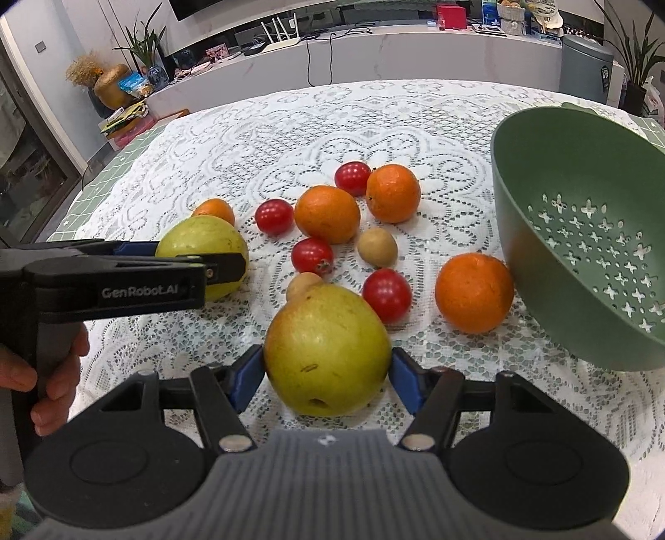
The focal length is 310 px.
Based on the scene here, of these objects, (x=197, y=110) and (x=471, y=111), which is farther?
(x=197, y=110)

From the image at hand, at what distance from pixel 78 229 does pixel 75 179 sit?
2.44 meters

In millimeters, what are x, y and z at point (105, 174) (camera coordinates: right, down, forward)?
(-477, -226, 515)

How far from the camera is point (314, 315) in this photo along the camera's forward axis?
123 millimetres

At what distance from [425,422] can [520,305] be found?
0.480ft

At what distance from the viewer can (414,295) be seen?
19.5 cm

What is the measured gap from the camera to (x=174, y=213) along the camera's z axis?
31.9cm

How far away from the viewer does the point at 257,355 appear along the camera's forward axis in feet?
0.41

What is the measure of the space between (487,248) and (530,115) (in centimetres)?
10.4

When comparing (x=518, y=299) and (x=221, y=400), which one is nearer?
(x=221, y=400)

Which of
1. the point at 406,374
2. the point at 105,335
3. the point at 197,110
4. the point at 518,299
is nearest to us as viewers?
the point at 406,374

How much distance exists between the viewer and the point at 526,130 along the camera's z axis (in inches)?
6.44

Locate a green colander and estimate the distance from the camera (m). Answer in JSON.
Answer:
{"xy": [582, 233], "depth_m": 0.185}

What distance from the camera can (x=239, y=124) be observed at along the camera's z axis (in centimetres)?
42.9

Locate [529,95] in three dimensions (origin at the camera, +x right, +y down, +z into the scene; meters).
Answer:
(0.297, -0.271, 0.326)

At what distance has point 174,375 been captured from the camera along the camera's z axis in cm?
20.0

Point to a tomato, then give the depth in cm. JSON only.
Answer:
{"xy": [387, 295], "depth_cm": 17.2}

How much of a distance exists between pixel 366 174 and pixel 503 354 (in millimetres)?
172

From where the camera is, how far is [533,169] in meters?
0.18
